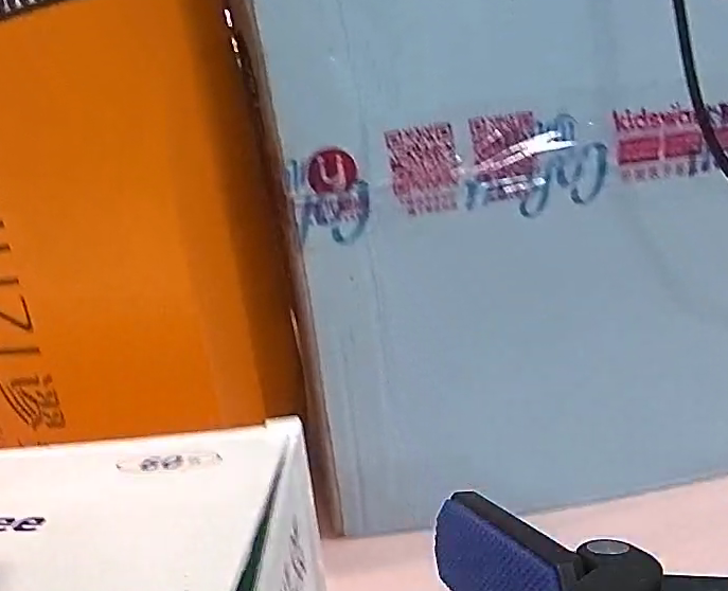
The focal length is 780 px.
Question: please estimate depth for the spot at pixel column 209, row 239
Measure in millimeters. Tell me briefly.
Answer: It's about 256 mm away.

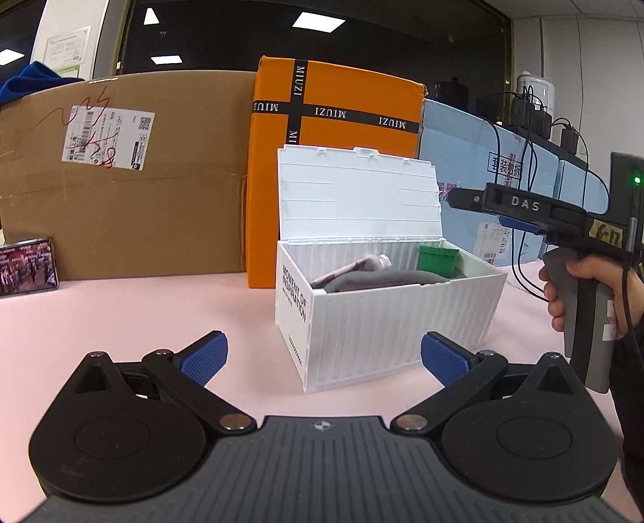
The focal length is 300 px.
Question: please estimate depth for the spot at pixel column 205, row 286
Measure in millimeters. Tell me briefly.
Answer: It's about 386 mm away.

